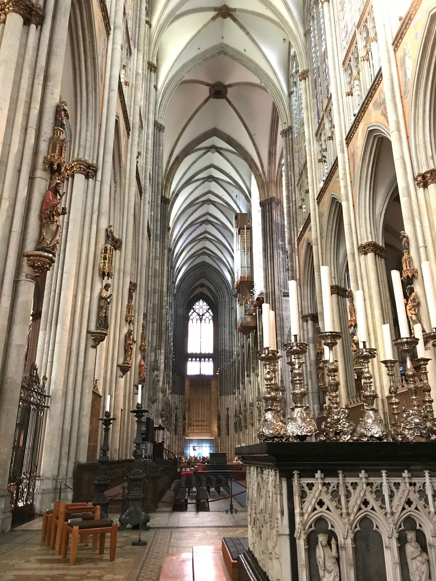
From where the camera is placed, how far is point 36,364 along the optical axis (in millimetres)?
7570

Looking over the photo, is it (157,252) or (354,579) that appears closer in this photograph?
(354,579)

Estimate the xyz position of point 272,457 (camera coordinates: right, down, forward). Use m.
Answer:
(0.27, 0.84, 2.36)

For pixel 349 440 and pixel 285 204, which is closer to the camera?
pixel 349 440

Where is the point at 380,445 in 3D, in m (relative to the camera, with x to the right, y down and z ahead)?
(0.83, 0.79, 2.41)

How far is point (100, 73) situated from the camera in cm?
899

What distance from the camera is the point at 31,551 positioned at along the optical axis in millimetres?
4430

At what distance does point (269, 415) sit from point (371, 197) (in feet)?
29.6

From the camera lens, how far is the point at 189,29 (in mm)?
19812

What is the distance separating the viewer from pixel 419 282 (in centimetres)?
754

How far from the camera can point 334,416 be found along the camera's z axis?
10.0 ft

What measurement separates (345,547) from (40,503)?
547cm

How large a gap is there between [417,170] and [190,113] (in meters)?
18.3

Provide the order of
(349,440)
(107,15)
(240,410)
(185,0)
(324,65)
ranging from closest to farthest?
(349,440) → (107,15) → (324,65) → (185,0) → (240,410)

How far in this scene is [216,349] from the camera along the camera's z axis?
44031mm

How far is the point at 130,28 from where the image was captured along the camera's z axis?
13.2m

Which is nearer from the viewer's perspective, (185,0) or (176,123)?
(185,0)

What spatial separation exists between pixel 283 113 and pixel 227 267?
20332 mm

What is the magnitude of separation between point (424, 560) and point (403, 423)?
124cm

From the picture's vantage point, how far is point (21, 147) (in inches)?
196

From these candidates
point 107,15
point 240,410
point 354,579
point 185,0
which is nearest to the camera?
point 354,579

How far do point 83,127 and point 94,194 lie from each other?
133 centimetres

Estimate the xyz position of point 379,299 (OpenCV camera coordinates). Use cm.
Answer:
(341, 20, 1001)
